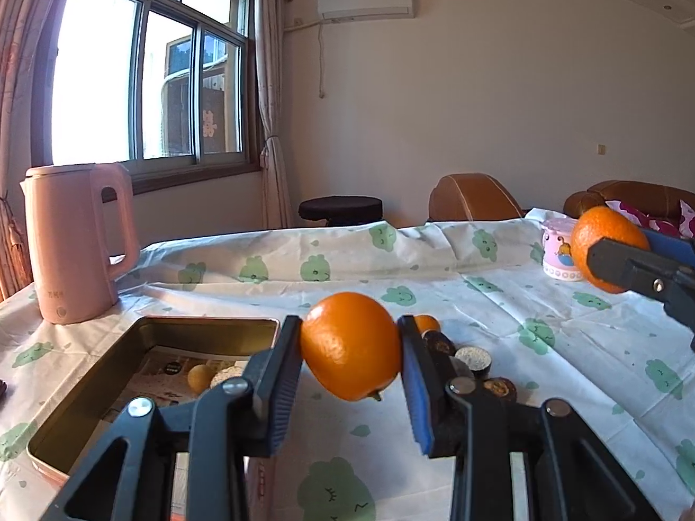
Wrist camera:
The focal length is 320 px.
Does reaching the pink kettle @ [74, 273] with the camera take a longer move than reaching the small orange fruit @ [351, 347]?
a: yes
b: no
a
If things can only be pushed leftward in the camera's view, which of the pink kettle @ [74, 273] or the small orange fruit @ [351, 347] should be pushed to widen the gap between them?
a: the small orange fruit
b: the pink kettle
b
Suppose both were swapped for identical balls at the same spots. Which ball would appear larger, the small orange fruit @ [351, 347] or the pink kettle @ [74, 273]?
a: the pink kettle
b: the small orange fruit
b
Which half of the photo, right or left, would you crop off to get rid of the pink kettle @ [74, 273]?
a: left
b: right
a
